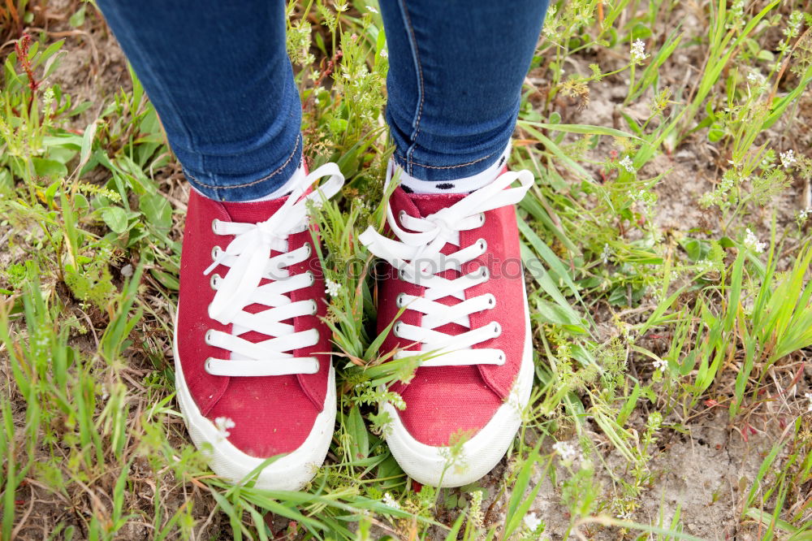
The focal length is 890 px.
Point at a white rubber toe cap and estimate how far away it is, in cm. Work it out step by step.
Pixel: (473, 447)
Edge pixels: (408, 475), (532, 387)
Size in pixels = √((532 − 408)² + (475 − 387)²) = 152 px
Real size ≈ 9.3 cm
Distance from the camera = focal length × real size ÷ size in pixels = 890 × 9.3 ÷ 152 = 54.5 cm
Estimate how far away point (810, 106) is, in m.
0.754
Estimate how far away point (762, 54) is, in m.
0.763
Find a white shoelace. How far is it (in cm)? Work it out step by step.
Pixel: (269, 293)
Edge pixels: (244, 374), (323, 165)
Size in pixels = √((323 − 244)² + (374 − 165)²) = 223 px
Real size ≈ 13.7 cm
Distance from the camera = focal length × real size ÷ size in pixels = 890 × 13.7 ÷ 223 = 54.7 cm
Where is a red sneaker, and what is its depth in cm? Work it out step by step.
Pixel: (255, 337)
Edge pixels: (252, 203), (260, 486)
Size in pixels = √((260 − 252)² + (486 − 203)²) = 283 px
Real size ≈ 17.4 cm
Distance from the camera = focal length × real size ÷ size in pixels = 890 × 17.4 ÷ 283 = 54.7 cm
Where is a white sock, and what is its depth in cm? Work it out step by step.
Pixel: (455, 183)
Edge pixels: (401, 187), (501, 171)
Size in pixels = √((501 − 401)² + (187 − 171)²) = 101 px
Real size ≈ 6.2 cm
Distance from the camera = focal length × real size ÷ size in pixels = 890 × 6.2 ÷ 101 = 54.6 cm
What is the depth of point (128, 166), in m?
0.673
